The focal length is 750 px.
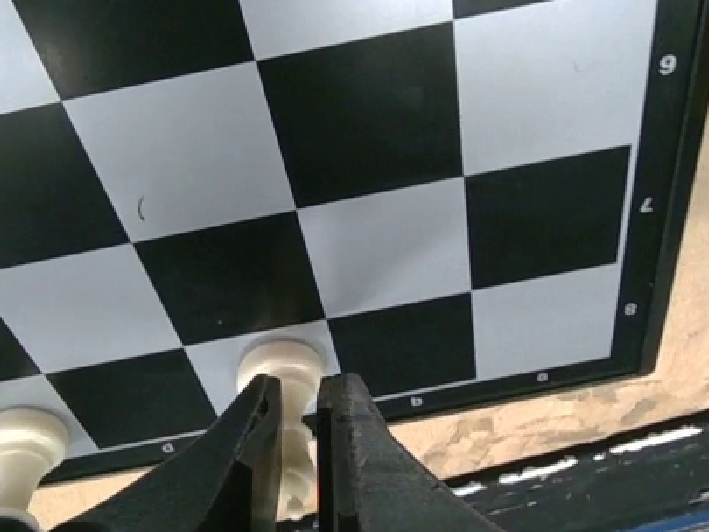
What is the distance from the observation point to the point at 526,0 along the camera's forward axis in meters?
0.116

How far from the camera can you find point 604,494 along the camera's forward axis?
10.27 inches

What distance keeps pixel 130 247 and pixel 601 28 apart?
0.299 ft

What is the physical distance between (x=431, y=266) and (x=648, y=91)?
52 mm

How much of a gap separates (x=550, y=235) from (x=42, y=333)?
106 millimetres

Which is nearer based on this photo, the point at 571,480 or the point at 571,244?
the point at 571,244

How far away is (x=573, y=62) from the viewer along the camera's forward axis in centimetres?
12.5

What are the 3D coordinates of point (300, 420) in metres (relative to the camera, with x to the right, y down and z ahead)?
(-0.012, 0.033, 0.161)

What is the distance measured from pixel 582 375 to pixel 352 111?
0.099 metres

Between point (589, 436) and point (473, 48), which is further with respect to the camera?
point (589, 436)

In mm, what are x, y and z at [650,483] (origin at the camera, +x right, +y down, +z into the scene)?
(102, 75, 259)

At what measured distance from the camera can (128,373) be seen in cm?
16.6

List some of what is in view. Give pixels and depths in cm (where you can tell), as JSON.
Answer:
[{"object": "pawn", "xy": [280, 361]}, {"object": "board", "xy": [660, 133], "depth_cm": 13.7}]

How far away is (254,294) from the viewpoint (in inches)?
6.06

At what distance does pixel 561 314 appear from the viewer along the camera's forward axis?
170 mm

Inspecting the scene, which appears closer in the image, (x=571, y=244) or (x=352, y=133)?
(x=352, y=133)

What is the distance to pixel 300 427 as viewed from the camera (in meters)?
0.158

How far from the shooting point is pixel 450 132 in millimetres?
131
